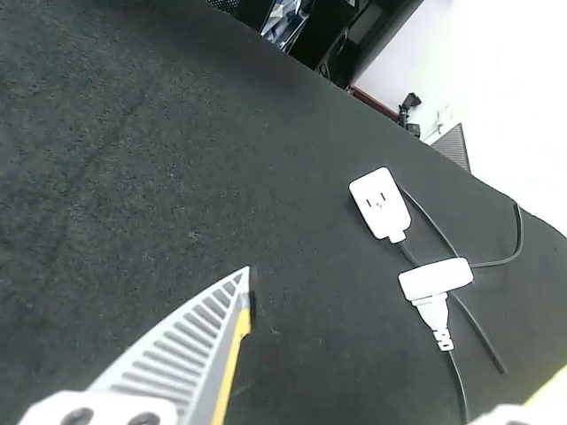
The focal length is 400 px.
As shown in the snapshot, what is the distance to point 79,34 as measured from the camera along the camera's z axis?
0.872 feet

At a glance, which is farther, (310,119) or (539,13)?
(539,13)

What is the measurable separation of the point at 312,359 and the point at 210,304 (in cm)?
13.7

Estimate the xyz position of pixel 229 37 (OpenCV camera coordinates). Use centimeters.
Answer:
(-3.8, -14.4, 34.1)

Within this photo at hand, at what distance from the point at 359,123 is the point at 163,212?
216 mm

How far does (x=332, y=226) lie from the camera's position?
0.290 meters

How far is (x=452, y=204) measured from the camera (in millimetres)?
380

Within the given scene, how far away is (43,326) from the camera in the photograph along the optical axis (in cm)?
17.5

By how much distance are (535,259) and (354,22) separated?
1.248m

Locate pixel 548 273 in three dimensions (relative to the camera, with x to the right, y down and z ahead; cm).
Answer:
(27.5, 6.4, 40.4)

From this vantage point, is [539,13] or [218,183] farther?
[539,13]

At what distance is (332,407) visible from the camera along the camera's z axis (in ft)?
0.723

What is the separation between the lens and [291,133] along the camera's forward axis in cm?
31.9

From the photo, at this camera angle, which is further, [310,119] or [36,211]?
[310,119]

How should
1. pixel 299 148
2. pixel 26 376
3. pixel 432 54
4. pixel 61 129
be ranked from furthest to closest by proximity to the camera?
pixel 432 54 > pixel 299 148 > pixel 61 129 > pixel 26 376

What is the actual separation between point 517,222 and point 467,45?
1.066m

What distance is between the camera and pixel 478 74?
4.039 ft

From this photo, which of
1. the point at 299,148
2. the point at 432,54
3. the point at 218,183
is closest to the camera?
the point at 218,183

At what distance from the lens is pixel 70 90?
0.241 m

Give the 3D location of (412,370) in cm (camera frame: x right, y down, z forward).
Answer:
(8.9, 10.4, 25.9)

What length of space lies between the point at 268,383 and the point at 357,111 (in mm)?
263

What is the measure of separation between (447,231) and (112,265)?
0.278 metres

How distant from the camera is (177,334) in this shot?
99mm
